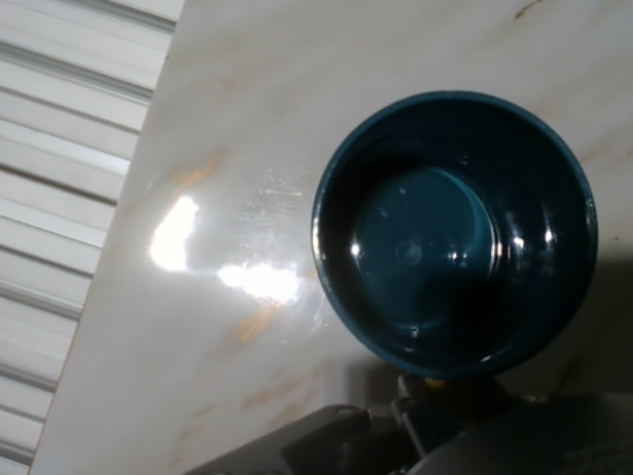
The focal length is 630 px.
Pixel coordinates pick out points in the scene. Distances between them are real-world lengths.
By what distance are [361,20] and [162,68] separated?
0.411 feet

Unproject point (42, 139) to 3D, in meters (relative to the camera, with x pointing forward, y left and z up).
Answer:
(0.397, 0.167, 0.060)

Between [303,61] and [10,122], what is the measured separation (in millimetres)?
183

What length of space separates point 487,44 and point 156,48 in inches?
7.99

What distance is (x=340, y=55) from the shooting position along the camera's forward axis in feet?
1.27

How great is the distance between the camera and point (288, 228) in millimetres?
383

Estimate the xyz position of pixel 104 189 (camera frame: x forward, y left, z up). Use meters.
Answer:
(0.394, 0.129, 0.029)

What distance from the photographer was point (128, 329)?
385 millimetres

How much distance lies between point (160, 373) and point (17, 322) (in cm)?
9.3

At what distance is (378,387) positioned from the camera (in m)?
0.37

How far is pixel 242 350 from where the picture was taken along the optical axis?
380 mm

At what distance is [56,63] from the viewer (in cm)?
39.9

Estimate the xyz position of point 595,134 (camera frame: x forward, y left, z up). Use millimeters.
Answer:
(379, -169, 62)

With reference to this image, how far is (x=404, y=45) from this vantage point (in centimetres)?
38.7

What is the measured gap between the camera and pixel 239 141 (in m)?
0.39

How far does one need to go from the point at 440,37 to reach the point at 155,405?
28.0cm

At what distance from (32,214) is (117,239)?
55 mm

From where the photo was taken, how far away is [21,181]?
396mm
